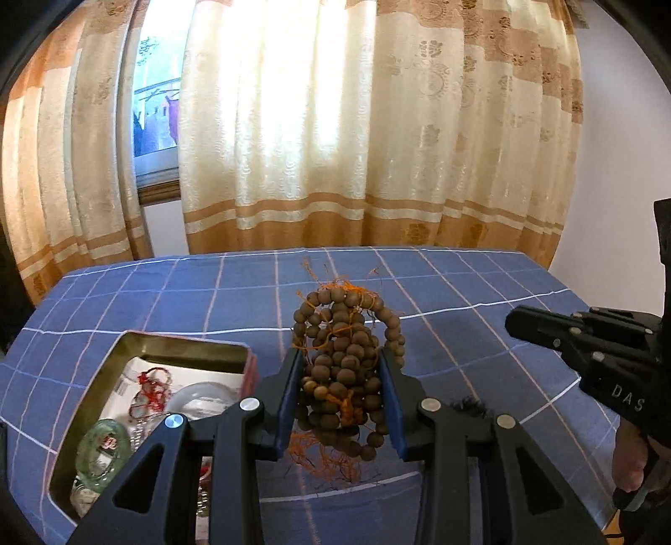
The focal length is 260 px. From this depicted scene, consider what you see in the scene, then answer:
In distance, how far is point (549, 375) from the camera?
0.749ft

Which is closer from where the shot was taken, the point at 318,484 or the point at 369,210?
the point at 318,484

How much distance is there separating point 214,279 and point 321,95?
0.592 metres

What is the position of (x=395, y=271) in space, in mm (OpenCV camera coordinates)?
(93, -29, 414)

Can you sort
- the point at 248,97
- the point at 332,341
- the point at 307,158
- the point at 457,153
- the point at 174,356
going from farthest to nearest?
1. the point at 457,153
2. the point at 307,158
3. the point at 248,97
4. the point at 174,356
5. the point at 332,341

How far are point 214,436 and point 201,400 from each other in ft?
0.542

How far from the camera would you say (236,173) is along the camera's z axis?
1.922 ft

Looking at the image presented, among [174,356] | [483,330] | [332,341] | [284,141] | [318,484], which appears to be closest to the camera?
[332,341]

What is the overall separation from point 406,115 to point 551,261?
1339 millimetres

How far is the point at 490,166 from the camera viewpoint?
2.717 feet

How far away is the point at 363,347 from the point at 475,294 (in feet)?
1.094

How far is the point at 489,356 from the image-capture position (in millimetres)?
262

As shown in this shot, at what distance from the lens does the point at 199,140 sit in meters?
0.537

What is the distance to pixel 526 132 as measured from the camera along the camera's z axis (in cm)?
74.7

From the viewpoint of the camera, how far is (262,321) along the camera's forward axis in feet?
0.959

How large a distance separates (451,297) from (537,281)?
0.904 feet

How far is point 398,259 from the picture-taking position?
0.449 m

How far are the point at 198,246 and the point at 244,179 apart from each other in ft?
0.815

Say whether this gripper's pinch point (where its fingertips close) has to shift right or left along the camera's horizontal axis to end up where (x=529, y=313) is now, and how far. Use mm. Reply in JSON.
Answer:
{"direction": "right", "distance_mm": 115}

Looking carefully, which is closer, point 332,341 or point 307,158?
point 332,341

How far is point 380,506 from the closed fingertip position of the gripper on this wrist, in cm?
12.2

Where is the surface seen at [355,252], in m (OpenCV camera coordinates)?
(0.031, -0.065, 0.455)

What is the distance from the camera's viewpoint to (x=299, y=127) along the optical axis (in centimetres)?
58.3

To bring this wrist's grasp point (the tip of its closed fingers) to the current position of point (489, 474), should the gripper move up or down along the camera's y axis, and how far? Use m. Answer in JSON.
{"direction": "down", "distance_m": 0.020}

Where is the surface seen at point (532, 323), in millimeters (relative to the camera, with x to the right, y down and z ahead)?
(114, 20, 119)

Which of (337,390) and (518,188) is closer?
(337,390)

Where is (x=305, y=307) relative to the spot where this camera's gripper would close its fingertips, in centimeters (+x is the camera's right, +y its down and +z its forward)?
(-1.6, -2.5, 0.2)
